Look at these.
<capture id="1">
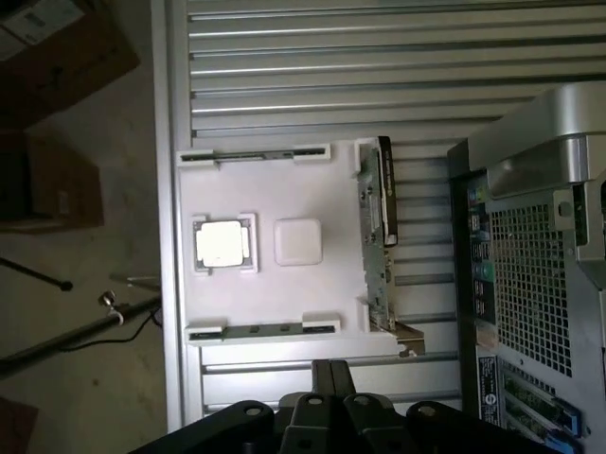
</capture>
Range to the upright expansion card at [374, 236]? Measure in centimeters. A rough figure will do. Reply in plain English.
Around 32 cm.
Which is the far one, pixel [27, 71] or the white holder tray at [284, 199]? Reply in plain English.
Pixel [27, 71] is further away.
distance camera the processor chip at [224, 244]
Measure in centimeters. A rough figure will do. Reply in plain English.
It's 36 cm away.
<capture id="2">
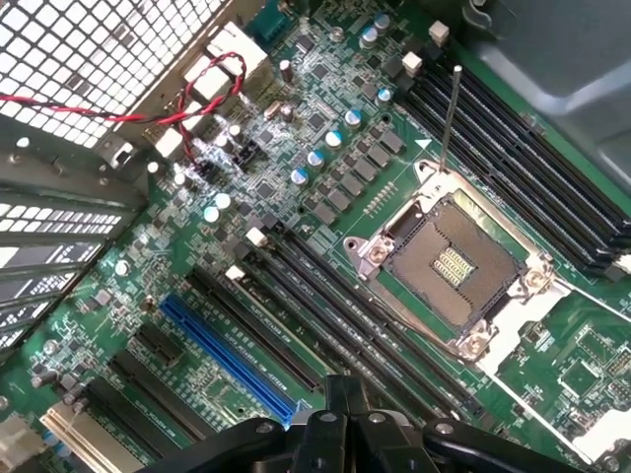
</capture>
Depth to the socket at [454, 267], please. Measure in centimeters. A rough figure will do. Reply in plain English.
That's 21 cm.
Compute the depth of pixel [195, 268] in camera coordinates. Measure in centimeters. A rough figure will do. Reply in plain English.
Pixel [195, 268] sits about 20 cm away.
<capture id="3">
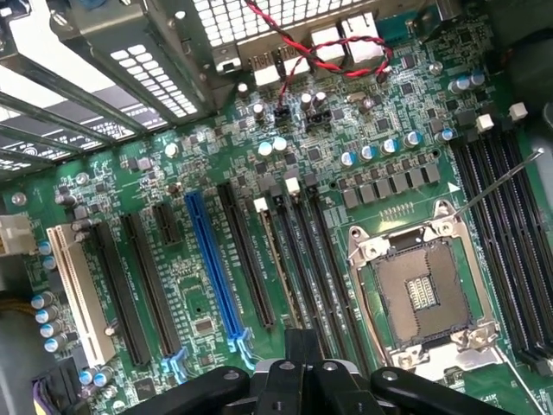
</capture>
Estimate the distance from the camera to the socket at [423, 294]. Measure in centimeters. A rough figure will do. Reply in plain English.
Somewhere near 21 cm.
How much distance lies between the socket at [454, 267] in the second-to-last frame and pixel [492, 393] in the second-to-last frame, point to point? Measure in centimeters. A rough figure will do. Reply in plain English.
Straight line: 7 cm.
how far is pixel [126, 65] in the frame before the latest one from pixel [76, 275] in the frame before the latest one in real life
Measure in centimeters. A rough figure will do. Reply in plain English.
Looks like 12 cm.
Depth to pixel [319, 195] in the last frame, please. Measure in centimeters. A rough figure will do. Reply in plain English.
About 21 cm.
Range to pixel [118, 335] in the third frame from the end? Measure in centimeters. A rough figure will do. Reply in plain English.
It's about 122 cm away.
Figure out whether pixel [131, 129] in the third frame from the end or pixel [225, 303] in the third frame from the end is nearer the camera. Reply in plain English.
Looks like pixel [225, 303] in the third frame from the end.
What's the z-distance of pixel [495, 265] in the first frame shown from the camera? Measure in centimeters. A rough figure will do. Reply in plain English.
Its depth is about 32 cm.
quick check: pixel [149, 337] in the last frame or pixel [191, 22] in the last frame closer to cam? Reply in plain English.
I'd say pixel [191, 22] in the last frame.
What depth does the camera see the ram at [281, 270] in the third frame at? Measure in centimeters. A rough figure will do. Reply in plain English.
Maybe 21 cm.
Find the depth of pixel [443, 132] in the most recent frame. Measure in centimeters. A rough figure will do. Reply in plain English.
Close to 20 cm.
